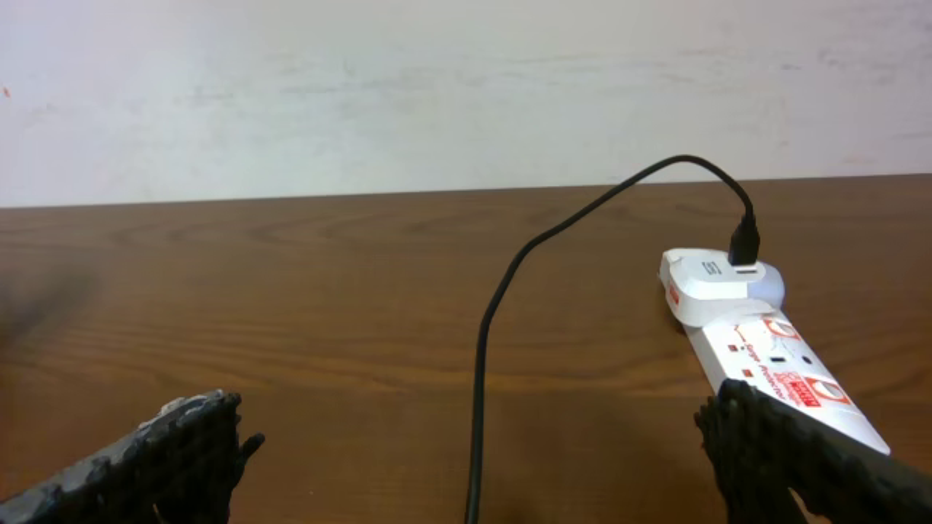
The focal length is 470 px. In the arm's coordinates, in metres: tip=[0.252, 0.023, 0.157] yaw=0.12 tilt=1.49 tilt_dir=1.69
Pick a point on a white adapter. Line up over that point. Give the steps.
White adapter: pixel (752, 348)
Where the gripper would land: below the picture
Gap right in the picture ≈ 0.169 m
Gap up in the picture ≈ 0.166 m
Picture right, in the arm's axes = (cos(yaw), sin(yaw)) = (cos(0.12), sin(0.12)) = (0.993, 0.120)
Picture up, in the arm's axes = (-sin(yaw), cos(yaw)) = (-0.120, 0.993)
Move = gap right * picture right + gap up * picture up = 0.169 * (0.993, 0.120) + 0.166 * (-0.120, 0.993) = (0.148, 0.185) m
Goal = tip + move = (0.252, 0.023) + (0.148, 0.185) = (0.400, 0.208) m
Distance to move = sqrt(0.148^2 + 0.185^2) = 0.237 m
Lined up to begin with (within 0.02 m)? 0.237 >= 0.02, so no
